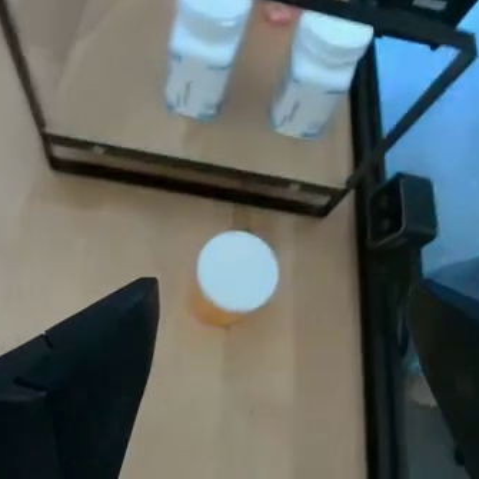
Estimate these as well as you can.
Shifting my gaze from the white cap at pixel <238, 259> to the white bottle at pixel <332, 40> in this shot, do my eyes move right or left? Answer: Right.
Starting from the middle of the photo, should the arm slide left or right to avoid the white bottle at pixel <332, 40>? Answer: Left.
